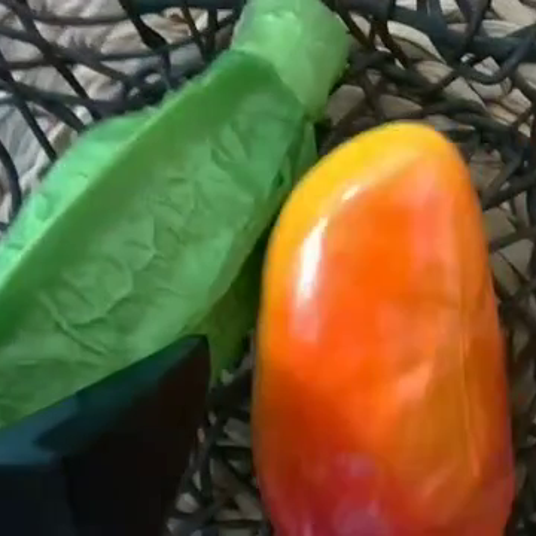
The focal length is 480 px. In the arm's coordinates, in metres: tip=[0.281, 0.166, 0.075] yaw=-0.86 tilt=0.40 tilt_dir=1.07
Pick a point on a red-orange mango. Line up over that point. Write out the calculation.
Red-orange mango: pixel (389, 328)
Going straight down, the gripper lands at: (376, 356)
Offset right in the image ≈ 0.004 m
Offset up in the image ≈ 0.007 m
Image right, in the arm's axes = (cos(yaw), sin(yaw)) = (cos(-0.86), sin(-0.86)) = (0.652, -0.758)
Image up, in the arm's axes = (-sin(yaw), cos(yaw)) = (0.758, 0.652)
Move = offset right * image right + offset up * image up = 0.004 * (0.652, -0.758) + 0.007 * (0.758, 0.652) = (0.008, 0.002) m
New position = tip + move = (0.281, 0.166) + (0.008, 0.002) = (0.289, 0.168) m
Length of the move = sqrt(0.008^2 + 0.002^2) = 0.008 m
Lined up to begin with (within 0.02 m)? 0.008 < 0.02, so yes
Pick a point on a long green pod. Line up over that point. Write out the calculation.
Long green pod: pixel (119, 255)
Going straight down, the gripper lands at: (376, 356)
Offset right in the image ≈ -0.053 m
Offset up in the image ≈ 0.022 m
Image right, in the arm's axes = (cos(yaw), sin(yaw)) = (cos(-0.86), sin(-0.86)) = (0.652, -0.758)
Image up, in the arm's axes = (-sin(yaw), cos(yaw)) = (0.758, 0.652)
Move = offset right * image right + offset up * image up = -0.053 * (0.652, -0.758) + 0.022 * (0.758, 0.652) = (-0.018, 0.055) m
New position = tip + move = (0.281, 0.166) + (-0.018, 0.055) = (0.263, 0.221) m
Length of the move = sqrt((-0.018)^2 + 0.055^2) = 0.058 m
Lined up to begin with (within 0.02 m)? 0.058 >= 0.02, so no
